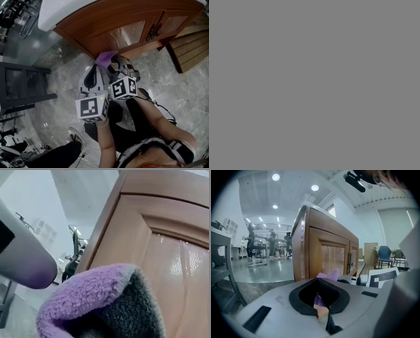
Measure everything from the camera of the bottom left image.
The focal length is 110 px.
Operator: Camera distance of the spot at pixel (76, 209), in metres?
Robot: 5.915 m from the camera.
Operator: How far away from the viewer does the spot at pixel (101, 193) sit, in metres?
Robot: It's 5.465 m away.
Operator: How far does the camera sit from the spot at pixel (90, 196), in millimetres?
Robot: 5728 mm, roughly.
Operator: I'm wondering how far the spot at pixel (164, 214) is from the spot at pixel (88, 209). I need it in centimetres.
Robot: roughly 663.9 cm
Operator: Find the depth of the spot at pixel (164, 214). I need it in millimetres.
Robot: 133 mm, roughly.
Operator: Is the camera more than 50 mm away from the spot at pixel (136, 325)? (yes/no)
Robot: yes
